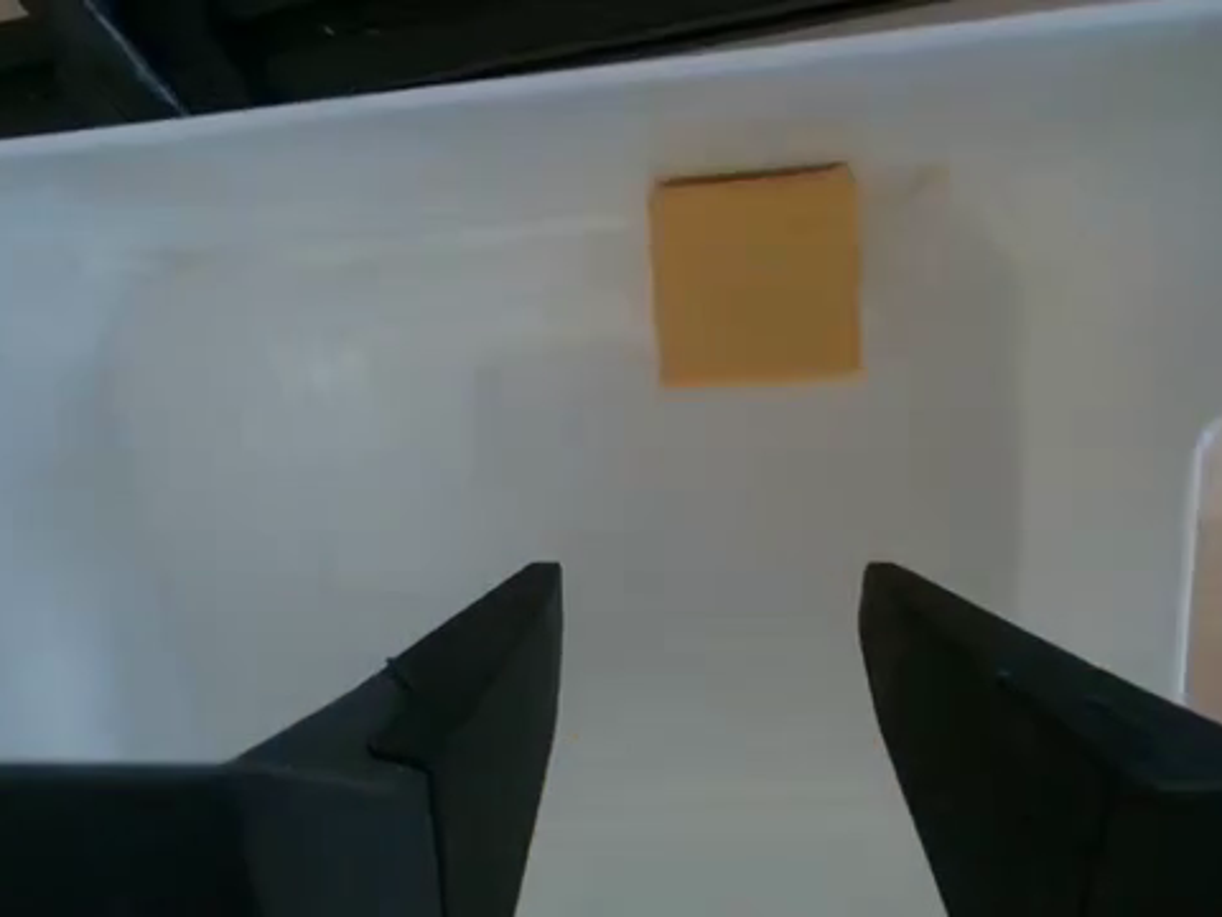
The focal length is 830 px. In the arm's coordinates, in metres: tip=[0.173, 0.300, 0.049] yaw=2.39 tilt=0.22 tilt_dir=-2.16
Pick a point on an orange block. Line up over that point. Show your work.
Orange block: pixel (757, 276)
Going straight down, the gripper lands at: (693, 531)
Error right in the picture ≈ 0.008 m
Error up in the picture ≈ 0.046 m
Picture right, in the arm's axes = (cos(yaw), sin(yaw)) = (cos(2.39), sin(2.39)) = (-0.731, 0.683)
Picture up, in the arm's axes = (-sin(yaw), cos(yaw)) = (-0.683, -0.731)
Move = error right · picture right + error up · picture up = 0.008 · (-0.731, 0.683) + 0.046 · (-0.683, -0.731) = (-0.037, -0.028) m
Goal = tip + move = (0.173, 0.300) + (-0.037, -0.028) = (0.136, 0.272) m
Distance to move = √((-0.037)² + (-0.028)²) = 0.046 m
Lined up before moving (within 0.02 m)? 0.046 ≥ 0.02, so no
